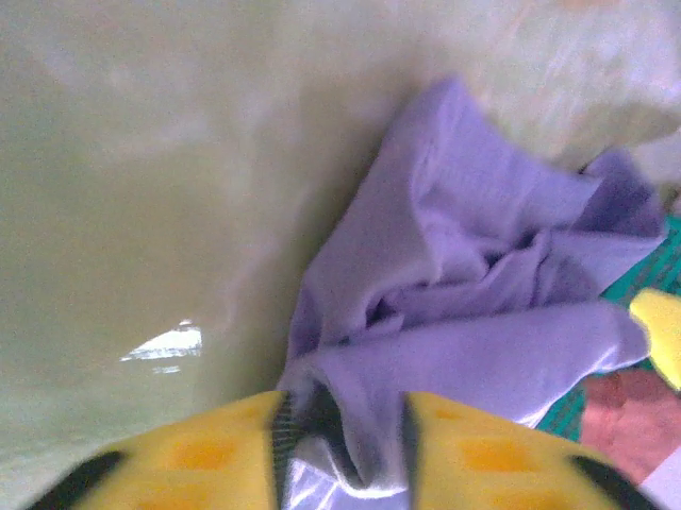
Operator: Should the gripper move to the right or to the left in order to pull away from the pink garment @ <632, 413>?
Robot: Left.
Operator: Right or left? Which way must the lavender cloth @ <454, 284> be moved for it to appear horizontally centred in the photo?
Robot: Left.
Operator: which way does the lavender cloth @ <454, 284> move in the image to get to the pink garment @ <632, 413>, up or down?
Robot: Down.
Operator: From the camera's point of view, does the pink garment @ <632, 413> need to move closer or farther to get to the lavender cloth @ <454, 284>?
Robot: Closer.
